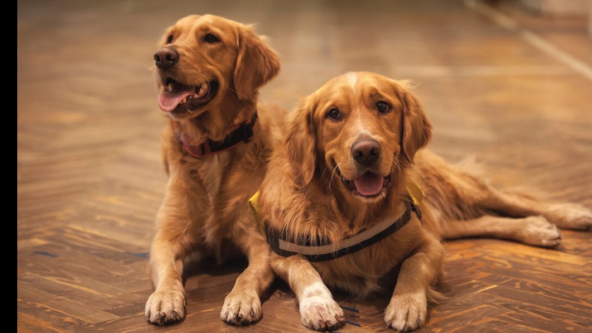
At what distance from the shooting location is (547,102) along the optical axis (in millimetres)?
5970

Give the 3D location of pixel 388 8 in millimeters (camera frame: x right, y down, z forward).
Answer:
(1620, -2790, 12274)

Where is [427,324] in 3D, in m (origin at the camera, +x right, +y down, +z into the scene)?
(0.48, 0.58, 2.56)

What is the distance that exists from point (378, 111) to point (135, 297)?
49.4 inches

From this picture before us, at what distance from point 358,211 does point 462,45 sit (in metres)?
6.36

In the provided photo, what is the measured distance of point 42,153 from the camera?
197 inches

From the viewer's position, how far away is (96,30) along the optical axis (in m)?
10.1

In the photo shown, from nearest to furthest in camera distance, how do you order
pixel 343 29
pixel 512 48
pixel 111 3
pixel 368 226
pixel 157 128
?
pixel 368 226 → pixel 157 128 → pixel 512 48 → pixel 343 29 → pixel 111 3

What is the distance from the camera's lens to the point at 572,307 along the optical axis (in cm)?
268

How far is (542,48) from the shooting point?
323 inches

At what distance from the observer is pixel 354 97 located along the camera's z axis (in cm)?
265

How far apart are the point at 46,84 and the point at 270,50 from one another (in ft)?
14.7

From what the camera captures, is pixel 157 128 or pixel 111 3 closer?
pixel 157 128

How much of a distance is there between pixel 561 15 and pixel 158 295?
9208 mm

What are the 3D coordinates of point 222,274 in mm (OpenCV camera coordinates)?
(-326, 480, 3131)

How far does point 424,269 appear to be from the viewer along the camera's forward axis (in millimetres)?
2691

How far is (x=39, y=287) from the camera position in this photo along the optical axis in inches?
121

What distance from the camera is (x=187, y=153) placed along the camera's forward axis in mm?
3161

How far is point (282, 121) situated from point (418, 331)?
1235 mm

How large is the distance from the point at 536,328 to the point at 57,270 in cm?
209

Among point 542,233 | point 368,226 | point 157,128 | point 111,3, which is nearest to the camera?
point 368,226

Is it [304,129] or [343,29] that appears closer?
[304,129]

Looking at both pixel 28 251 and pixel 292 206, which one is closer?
pixel 292 206
